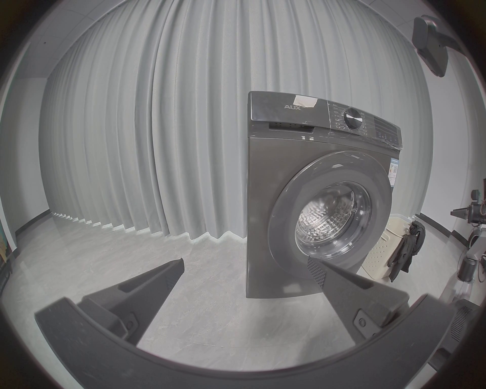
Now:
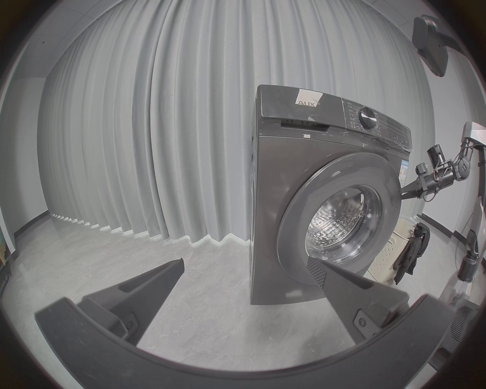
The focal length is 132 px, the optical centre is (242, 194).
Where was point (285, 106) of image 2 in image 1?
[273, 110]
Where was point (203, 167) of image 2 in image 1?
[202, 167]
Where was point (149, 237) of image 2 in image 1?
[150, 234]
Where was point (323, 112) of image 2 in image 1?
[308, 115]
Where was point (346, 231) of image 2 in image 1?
[338, 227]
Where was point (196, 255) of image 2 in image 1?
[195, 251]
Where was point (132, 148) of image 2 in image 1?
[134, 148]
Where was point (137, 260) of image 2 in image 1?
[138, 256]
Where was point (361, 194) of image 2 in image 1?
[351, 192]
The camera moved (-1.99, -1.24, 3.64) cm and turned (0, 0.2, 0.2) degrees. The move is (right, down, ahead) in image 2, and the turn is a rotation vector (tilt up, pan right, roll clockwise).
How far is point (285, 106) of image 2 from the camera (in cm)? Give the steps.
In image 1: (273, 110)
Lens distortion: too large to triangulate
Depth ≈ 24.5 cm
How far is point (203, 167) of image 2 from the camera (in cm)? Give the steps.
In image 1: (202, 167)
Lens distortion: small
Without the rotation = (202, 167) rotated by (0, -0.2, -0.2) degrees = (201, 167)
Parallax in x = 201 - 203 = -2 px, too small to triangulate
Depth ≈ 82.0 cm
